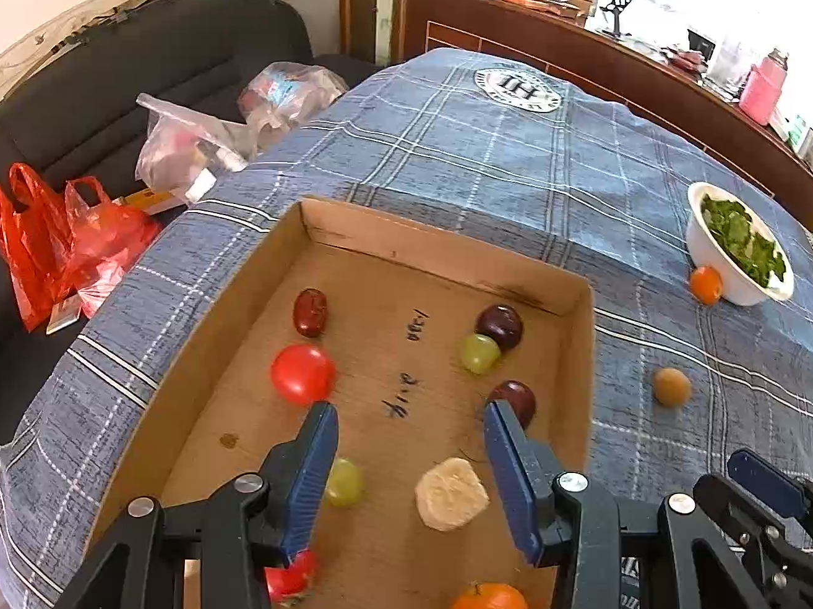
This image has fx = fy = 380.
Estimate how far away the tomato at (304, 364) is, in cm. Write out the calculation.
Real size ≈ 3.2 cm
Edges: (294, 403), (310, 343)
Size in the image = √((310 − 294)² + (403 − 343)²) = 62 px
Distance = focal length × real size ÷ size in the image = 380 × 3.2 ÷ 62 = 19.6 cm
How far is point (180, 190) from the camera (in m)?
0.656
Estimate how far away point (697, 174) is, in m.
0.403
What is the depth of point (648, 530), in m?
0.060
